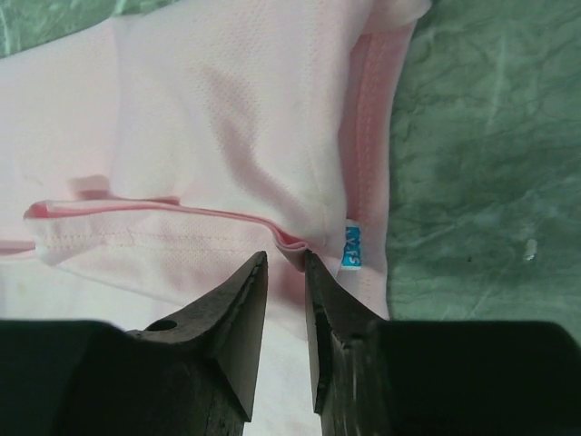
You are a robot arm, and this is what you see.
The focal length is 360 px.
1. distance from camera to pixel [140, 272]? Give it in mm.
176 mm
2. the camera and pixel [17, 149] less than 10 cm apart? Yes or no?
No
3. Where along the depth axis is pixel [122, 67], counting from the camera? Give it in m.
0.137 m
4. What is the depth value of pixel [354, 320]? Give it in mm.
79 mm
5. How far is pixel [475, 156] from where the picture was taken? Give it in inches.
4.9 in
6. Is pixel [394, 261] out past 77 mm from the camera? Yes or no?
Yes
